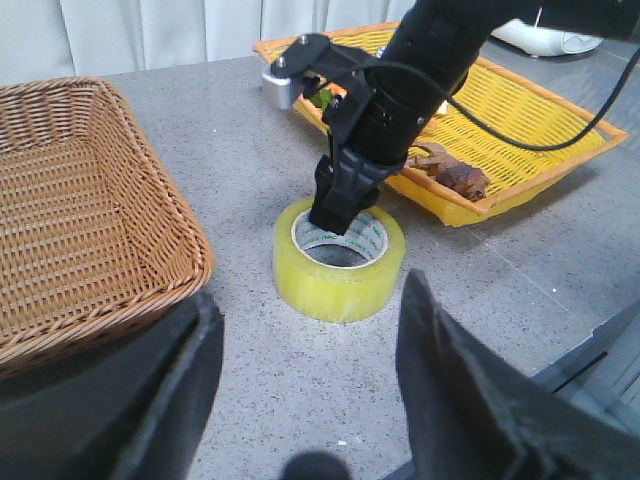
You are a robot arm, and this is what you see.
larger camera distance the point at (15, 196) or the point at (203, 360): the point at (15, 196)
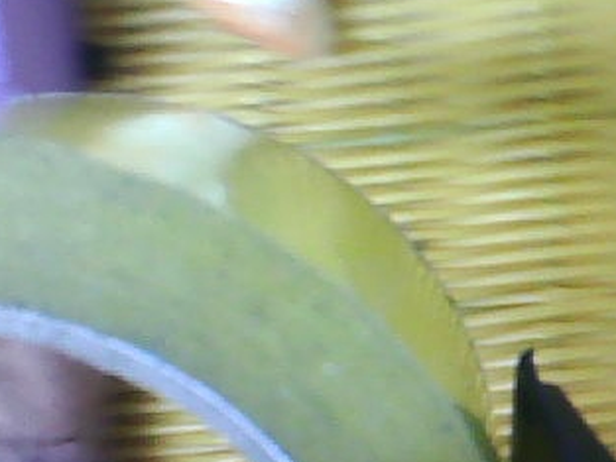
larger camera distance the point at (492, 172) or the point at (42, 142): the point at (492, 172)
